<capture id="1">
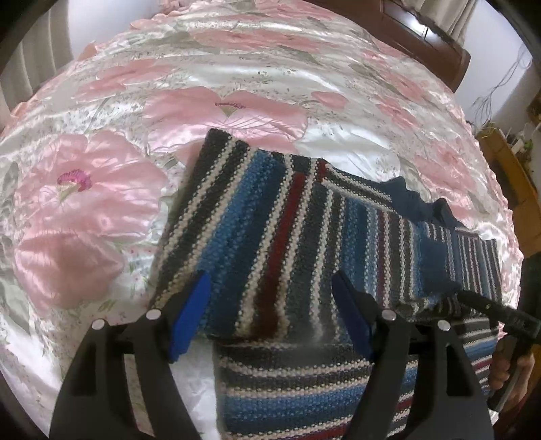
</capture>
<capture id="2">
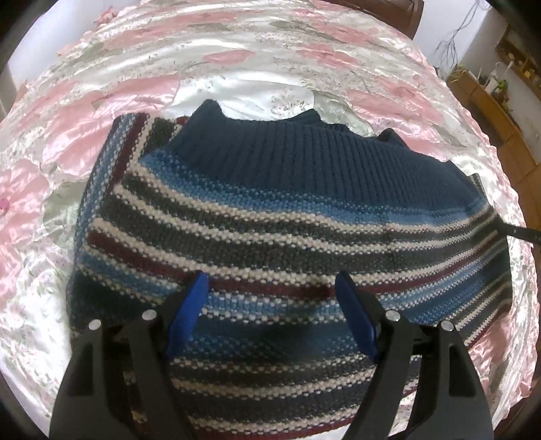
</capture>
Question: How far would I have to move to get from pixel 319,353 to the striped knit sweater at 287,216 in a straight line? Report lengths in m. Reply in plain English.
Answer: About 0.096 meters apart.

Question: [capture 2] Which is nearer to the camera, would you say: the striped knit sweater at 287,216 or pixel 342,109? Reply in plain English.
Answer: That's the striped knit sweater at 287,216.

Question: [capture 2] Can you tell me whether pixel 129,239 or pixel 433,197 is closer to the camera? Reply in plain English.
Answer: Pixel 129,239, I think.

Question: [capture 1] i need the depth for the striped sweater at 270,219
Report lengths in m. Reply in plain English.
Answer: 0.172 meters from the camera.

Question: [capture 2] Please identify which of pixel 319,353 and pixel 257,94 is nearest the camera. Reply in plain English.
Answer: That would be pixel 319,353.

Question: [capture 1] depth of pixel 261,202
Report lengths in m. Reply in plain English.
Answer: 0.176 meters from the camera.

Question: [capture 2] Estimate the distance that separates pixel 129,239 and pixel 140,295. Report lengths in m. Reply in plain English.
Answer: 0.035 meters

